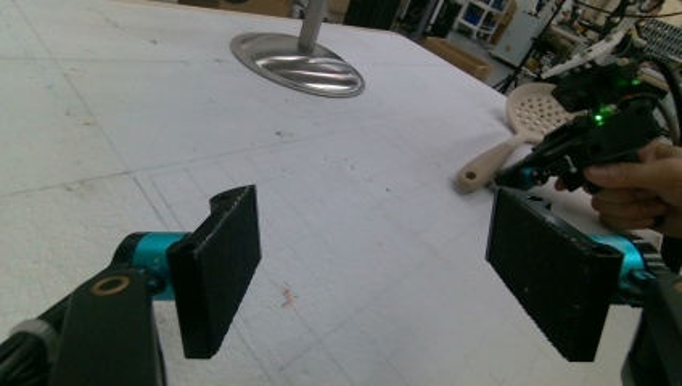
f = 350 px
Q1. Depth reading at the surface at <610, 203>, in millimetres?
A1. around 307 millimeters

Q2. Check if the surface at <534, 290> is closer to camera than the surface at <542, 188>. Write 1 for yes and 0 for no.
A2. 1

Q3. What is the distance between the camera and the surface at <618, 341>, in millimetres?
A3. around 215 millimeters

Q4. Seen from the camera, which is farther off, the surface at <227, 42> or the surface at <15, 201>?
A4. the surface at <227, 42>

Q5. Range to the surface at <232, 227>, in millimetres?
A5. around 80 millimeters

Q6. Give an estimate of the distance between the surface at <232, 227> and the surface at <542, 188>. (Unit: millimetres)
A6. around 371 millimeters

